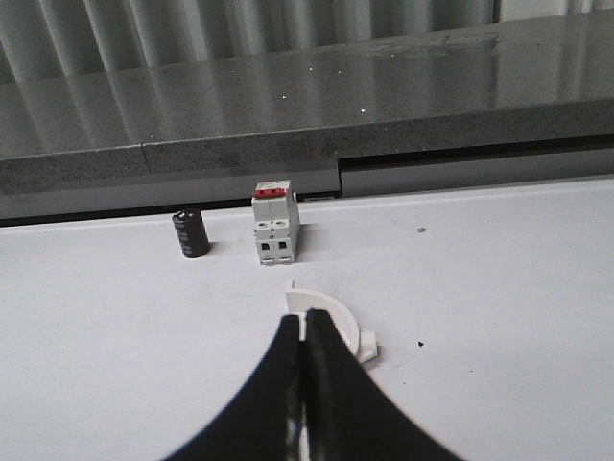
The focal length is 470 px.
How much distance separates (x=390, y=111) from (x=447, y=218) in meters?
0.139

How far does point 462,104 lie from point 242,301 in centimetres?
32.7

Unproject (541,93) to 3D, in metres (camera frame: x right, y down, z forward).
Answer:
(0.263, -0.139, 0.526)

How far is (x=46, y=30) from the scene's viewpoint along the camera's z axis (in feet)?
3.657

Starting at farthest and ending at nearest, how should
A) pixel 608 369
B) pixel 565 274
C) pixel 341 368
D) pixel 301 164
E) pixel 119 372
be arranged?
pixel 301 164 → pixel 565 274 → pixel 119 372 → pixel 608 369 → pixel 341 368

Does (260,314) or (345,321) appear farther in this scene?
(260,314)

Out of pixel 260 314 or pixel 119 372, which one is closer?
pixel 119 372

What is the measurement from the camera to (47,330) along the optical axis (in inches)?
16.98

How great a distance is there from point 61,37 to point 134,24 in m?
0.171

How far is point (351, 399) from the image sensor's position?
0.250ft

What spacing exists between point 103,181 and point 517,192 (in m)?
0.502

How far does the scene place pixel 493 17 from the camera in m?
1.007

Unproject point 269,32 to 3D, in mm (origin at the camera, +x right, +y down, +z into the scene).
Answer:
(-78, -421, 1069)

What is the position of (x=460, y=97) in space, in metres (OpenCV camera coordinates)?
(0.184, -0.142, 0.556)

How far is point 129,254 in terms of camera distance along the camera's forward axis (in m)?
0.533

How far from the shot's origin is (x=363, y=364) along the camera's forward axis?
1.131 ft

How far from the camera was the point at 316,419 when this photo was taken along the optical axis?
0.086 meters

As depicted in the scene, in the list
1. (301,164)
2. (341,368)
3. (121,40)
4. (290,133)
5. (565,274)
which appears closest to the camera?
(341,368)

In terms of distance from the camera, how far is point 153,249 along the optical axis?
21.15 inches

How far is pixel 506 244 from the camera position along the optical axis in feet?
1.488

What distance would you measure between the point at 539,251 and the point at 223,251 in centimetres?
31.4

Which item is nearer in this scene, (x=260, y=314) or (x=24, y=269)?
(x=260, y=314)

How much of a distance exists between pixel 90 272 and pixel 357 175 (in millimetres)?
322
